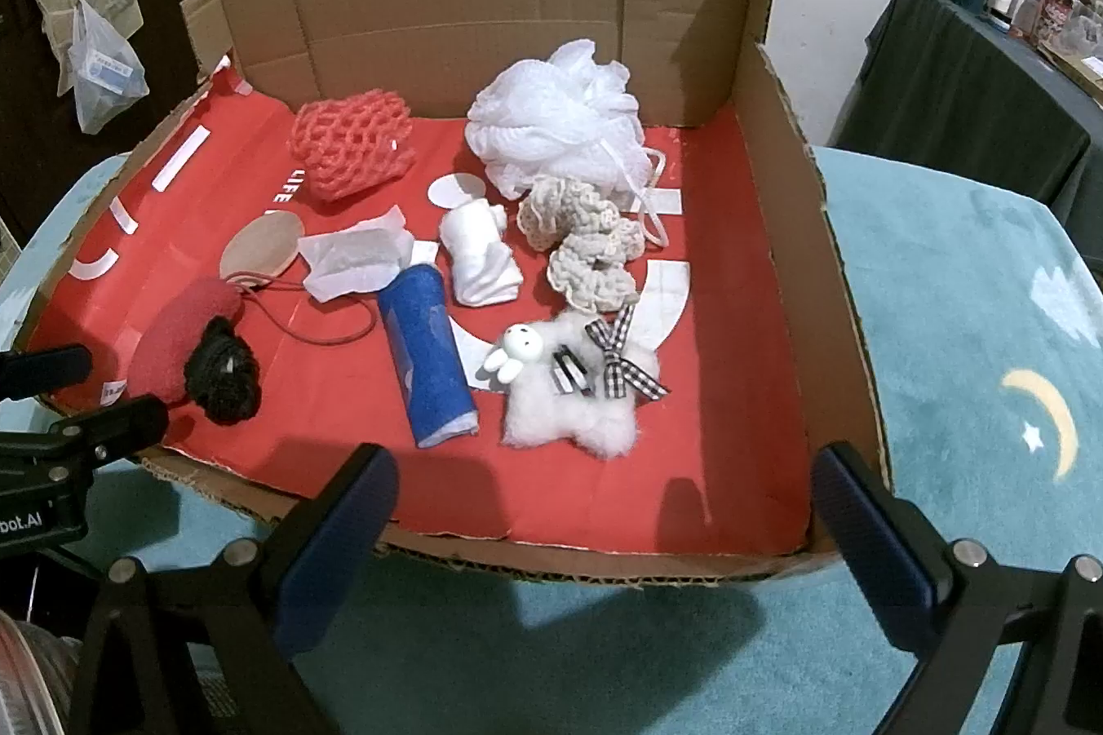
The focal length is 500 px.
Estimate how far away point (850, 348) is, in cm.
12.0
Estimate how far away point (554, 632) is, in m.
0.134
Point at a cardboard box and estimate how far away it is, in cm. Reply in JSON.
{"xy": [440, 1], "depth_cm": 24.4}
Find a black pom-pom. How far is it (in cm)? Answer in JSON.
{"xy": [223, 369], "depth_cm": 15.0}
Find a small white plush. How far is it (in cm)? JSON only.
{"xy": [521, 347], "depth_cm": 17.6}
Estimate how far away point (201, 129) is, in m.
0.243
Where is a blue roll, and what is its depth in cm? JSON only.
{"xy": [413, 303], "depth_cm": 18.8}
